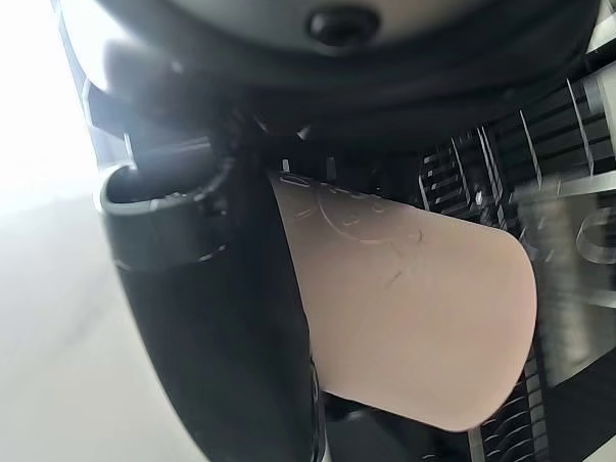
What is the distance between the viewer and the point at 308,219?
93 millimetres

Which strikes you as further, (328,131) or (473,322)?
(473,322)

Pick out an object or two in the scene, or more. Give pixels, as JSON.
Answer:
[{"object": "cup", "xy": [414, 309]}]

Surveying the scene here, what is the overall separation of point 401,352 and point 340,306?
0.02 m

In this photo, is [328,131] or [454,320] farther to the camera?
[454,320]

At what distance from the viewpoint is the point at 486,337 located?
94mm

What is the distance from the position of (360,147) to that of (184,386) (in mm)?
67

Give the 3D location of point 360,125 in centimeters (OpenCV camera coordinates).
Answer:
(1.1, -2.1, 6.3)

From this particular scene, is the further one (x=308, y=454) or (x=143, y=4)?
(x=308, y=454)

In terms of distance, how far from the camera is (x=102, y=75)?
0.05m

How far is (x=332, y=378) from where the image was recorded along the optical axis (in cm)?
9.2

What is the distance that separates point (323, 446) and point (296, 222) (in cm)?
6.7

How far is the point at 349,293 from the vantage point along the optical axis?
0.09 metres

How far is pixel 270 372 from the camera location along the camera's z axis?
0.07m

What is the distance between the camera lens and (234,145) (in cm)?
5.9

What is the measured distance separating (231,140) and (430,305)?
0.07 meters

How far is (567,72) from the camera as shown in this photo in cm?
6.0

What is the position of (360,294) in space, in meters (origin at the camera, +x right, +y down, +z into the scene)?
(0.016, 0.019, 0.092)
